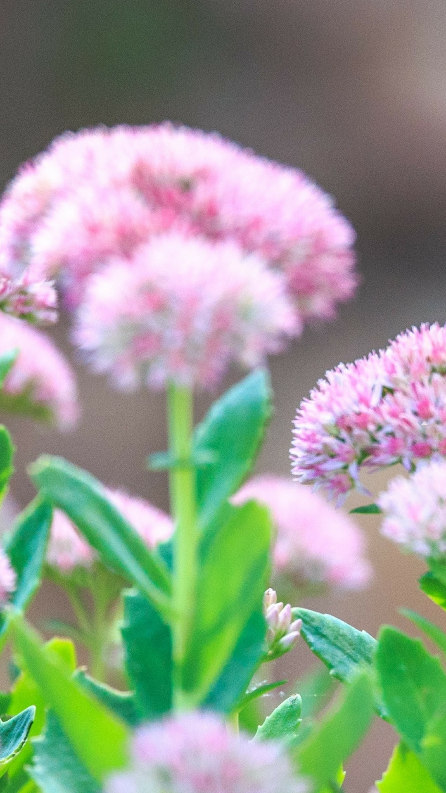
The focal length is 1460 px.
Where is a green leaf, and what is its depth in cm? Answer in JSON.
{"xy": [227, 593], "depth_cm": 32.5}
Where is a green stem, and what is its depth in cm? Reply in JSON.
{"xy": [182, 525], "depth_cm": 32.9}
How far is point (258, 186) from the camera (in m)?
0.335
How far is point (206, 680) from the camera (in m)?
0.328
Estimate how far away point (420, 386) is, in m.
0.392
